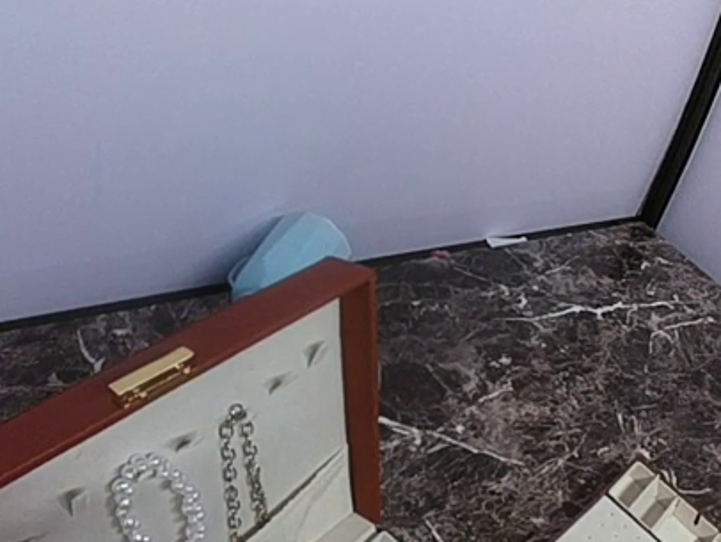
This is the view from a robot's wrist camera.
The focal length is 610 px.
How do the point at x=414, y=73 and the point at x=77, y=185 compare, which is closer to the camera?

The point at x=77, y=185.

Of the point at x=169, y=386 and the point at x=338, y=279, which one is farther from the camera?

The point at x=338, y=279.

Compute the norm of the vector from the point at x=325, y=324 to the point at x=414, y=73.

372 millimetres.

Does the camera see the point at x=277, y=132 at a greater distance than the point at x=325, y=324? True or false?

True.

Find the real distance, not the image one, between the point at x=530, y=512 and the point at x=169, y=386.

344 millimetres.

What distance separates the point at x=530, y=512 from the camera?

438 millimetres.

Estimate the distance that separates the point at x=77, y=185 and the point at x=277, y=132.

187 millimetres.

